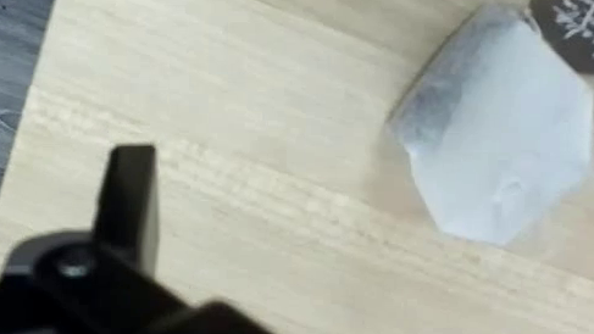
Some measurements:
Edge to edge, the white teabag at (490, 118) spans 1.7 in.
